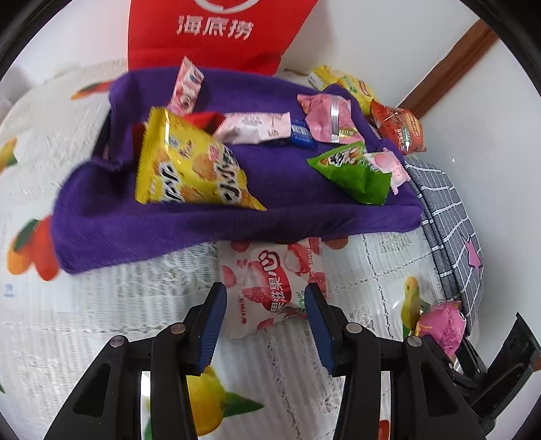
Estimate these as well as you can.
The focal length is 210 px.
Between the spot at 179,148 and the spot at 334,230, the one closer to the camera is the spot at 179,148.
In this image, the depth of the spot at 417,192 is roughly 10.6 in.
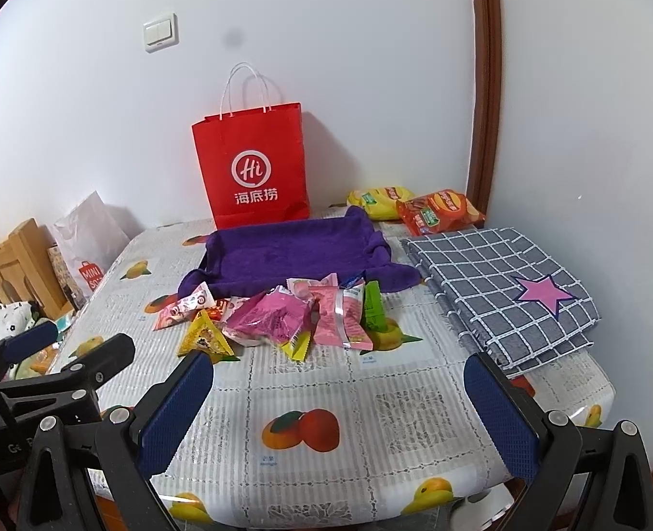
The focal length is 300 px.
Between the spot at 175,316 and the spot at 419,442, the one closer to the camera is the spot at 419,442.
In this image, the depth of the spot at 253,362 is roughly 14.3 in.
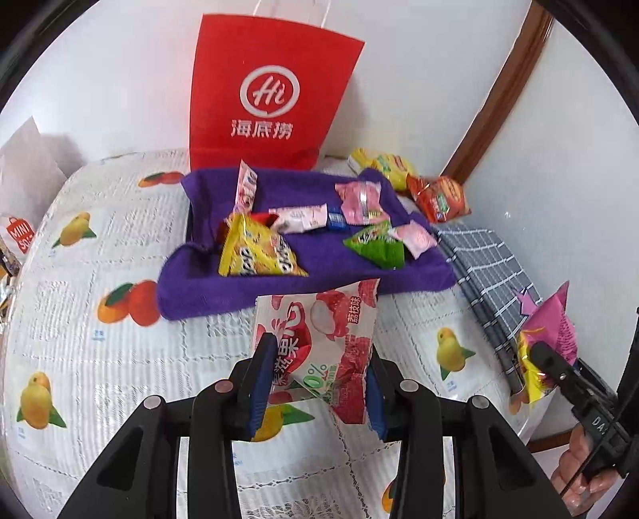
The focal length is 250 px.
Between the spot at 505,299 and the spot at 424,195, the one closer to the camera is the spot at 505,299.
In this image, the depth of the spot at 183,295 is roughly 7.7 in.
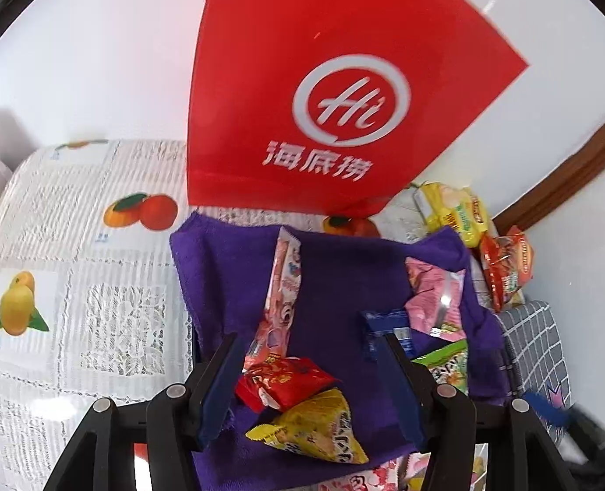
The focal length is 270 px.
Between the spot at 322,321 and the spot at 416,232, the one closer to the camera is the spot at 322,321.
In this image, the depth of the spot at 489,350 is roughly 9.9 in.
